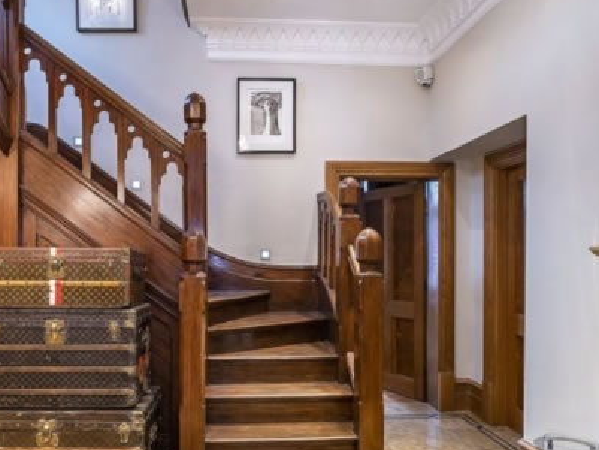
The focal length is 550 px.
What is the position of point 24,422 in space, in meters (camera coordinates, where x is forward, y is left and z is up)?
(2.61, 1.37, -0.98)

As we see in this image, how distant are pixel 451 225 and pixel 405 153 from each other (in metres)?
0.71

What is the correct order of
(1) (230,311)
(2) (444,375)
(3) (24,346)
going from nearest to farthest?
(3) (24,346) < (1) (230,311) < (2) (444,375)

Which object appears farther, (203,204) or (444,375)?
(444,375)

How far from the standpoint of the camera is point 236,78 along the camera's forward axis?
14.8 ft

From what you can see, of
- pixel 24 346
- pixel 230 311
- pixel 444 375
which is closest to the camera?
pixel 24 346

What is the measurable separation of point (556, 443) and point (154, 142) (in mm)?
2836

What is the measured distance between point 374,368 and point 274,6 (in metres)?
2.80

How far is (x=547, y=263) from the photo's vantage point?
307 cm

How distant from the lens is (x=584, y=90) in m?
2.77

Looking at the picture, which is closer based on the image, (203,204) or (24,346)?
(24,346)

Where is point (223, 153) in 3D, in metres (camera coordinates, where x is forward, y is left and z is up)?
(4.51, 0.63, 0.58)

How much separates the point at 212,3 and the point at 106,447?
3.18m

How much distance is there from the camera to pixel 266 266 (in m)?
4.46

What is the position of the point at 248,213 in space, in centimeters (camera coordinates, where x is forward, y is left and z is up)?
(451, 42, 9)

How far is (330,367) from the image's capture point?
3.41m

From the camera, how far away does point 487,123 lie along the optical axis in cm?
375

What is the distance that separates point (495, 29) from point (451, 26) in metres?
0.59

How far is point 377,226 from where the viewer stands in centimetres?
562

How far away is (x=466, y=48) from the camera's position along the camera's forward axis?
4101mm

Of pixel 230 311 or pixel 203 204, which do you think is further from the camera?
pixel 230 311

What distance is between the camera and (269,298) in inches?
170

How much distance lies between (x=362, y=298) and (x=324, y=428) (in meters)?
0.78
